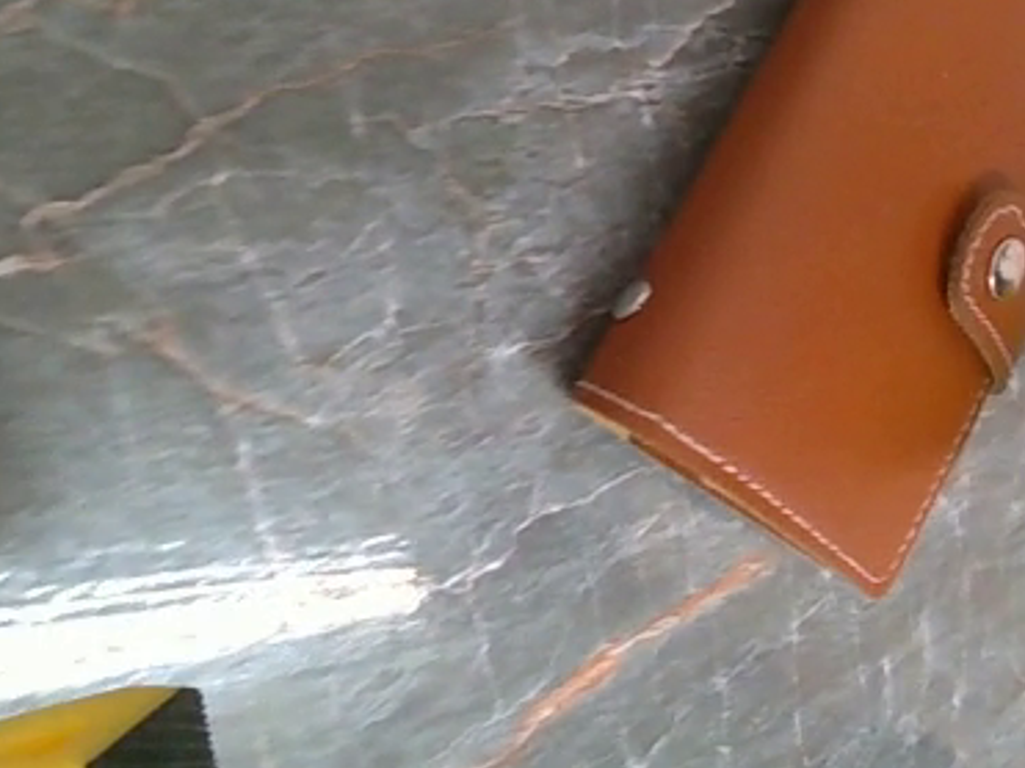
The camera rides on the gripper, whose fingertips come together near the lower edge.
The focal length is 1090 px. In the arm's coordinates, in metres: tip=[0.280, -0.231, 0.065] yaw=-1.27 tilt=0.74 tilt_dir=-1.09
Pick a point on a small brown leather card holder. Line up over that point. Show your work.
Small brown leather card holder: at (849, 277)
Spot straight below the gripper: (344, 519)
Gap right in the image ~ 0.069 m
Gap up in the image ~ 0.021 m
Image right, in the arm's axes = (cos(yaw), sin(yaw)) = (cos(-1.27), sin(-1.27)) = (0.296, -0.955)
Image up, in the arm's axes = (-sin(yaw), cos(yaw)) = (0.955, 0.296)
Move = gap right * image right + gap up * image up = 0.069 * (0.296, -0.955) + 0.021 * (0.955, 0.296) = (0.040, -0.060) m
Target = tip + move = (0.280, -0.231) + (0.040, -0.060) = (0.320, -0.291) m
Length of the move = sqrt(0.040**2 + (-0.060)**2) = 0.072 m
Lined up to begin with (within 0.02 m)? 0.072 >= 0.02, so no
